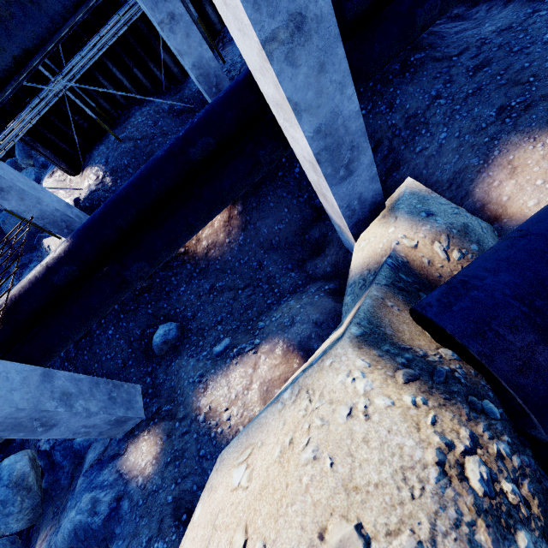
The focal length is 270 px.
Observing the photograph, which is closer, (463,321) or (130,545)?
(463,321)

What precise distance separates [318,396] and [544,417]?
1.13 meters

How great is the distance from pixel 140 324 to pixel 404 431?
6614mm

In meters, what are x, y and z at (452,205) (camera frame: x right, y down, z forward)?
(2.20, -0.84, 3.38)

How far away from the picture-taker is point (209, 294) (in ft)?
21.2

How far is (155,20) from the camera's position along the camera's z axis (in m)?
5.23

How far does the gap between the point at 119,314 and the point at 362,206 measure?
6076 mm

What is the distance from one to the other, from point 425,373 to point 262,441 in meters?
1.02

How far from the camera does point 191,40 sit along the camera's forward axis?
563cm

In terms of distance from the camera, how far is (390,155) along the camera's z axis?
513 centimetres

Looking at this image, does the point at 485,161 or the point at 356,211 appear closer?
the point at 356,211

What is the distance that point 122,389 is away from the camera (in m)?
4.56

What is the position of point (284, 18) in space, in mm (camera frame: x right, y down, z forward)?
(77, -1836, 1968)

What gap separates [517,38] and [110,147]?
1005 centimetres

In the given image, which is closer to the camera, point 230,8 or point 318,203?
point 230,8

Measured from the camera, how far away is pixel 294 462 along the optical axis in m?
1.07

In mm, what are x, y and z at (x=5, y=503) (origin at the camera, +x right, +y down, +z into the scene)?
(-5021, 4300, 5125)

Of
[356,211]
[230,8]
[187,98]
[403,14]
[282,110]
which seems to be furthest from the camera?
[187,98]

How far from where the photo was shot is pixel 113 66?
8594 millimetres

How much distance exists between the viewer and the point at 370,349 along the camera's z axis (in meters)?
1.49

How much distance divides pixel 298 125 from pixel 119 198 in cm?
350

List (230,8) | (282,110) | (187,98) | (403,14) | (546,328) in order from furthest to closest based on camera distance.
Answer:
1. (187,98)
2. (403,14)
3. (282,110)
4. (230,8)
5. (546,328)

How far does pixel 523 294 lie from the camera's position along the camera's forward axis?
4.76 feet
